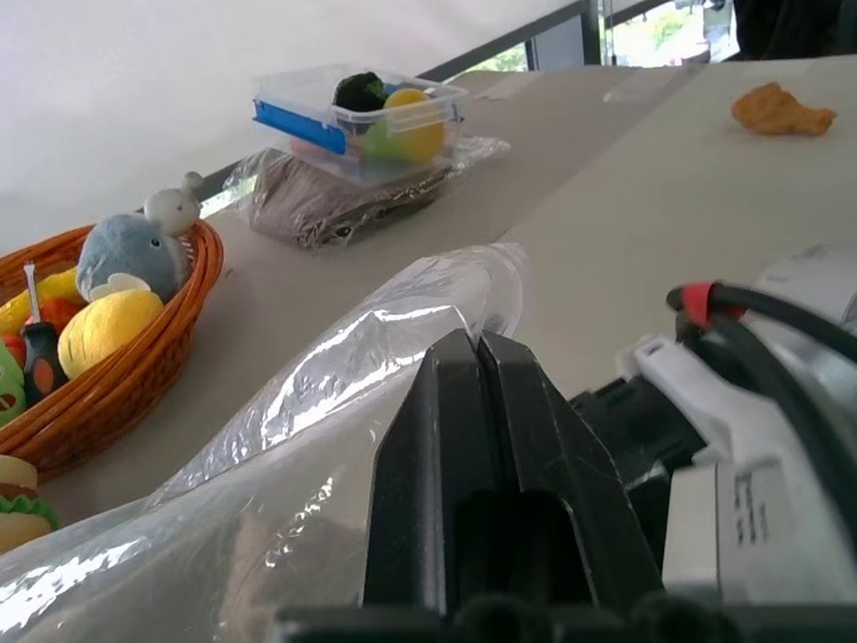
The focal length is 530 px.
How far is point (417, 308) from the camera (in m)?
0.125
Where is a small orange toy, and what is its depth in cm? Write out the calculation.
Location: (769, 110)
Edges: (743, 96), (821, 135)
Size in the image = √((821 - 743)² + (135 - 96)²) = 87 px
Real size ≈ 6.3 cm
Distance from the camera = focal length · real size / size in the image = 530 · 6.3 / 87 = 38.4 cm
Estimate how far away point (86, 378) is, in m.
0.246
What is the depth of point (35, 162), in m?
0.514
